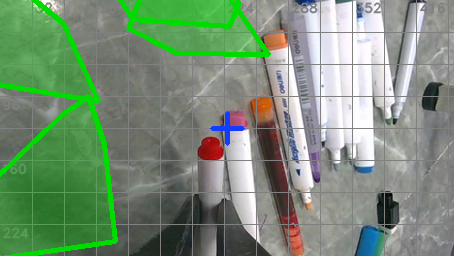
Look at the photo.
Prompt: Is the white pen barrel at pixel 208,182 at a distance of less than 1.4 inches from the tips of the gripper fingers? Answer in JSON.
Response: {"value": true}

